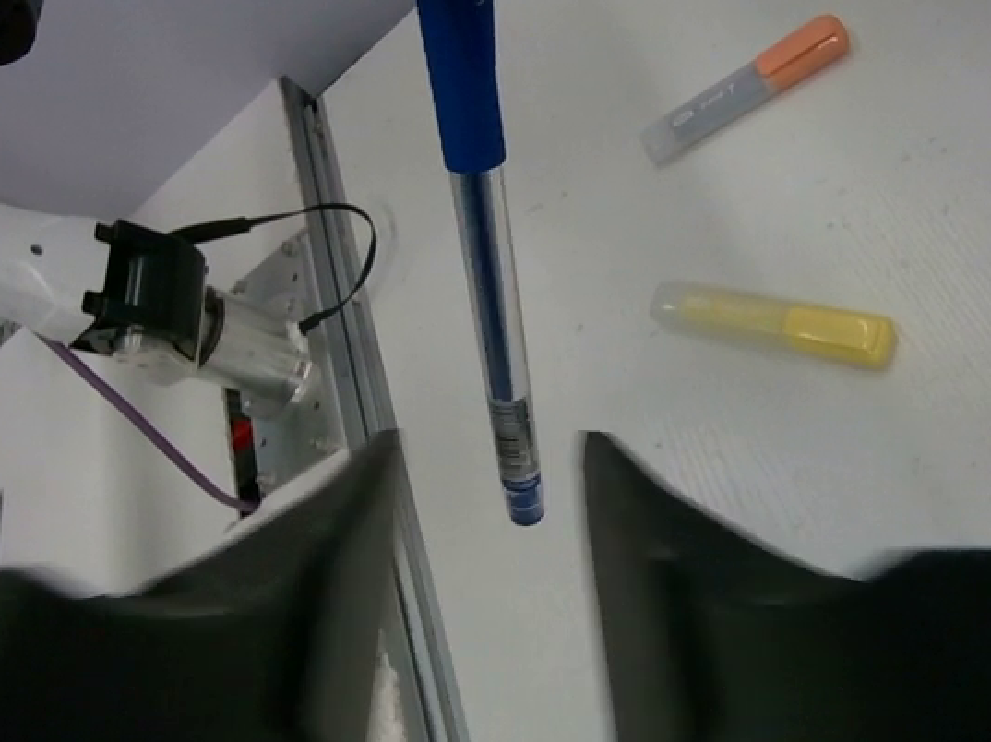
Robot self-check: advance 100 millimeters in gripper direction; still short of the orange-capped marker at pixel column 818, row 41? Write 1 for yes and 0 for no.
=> 1
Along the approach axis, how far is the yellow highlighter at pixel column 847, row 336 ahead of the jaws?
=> Around 132 millimeters to go.
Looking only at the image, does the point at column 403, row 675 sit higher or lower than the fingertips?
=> The point at column 403, row 675 is lower in the image.
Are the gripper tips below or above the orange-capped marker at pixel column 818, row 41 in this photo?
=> The gripper tips appear below the orange-capped marker at pixel column 818, row 41 in the photo.
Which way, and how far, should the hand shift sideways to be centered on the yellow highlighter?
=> Should be 159 millimeters to the right.
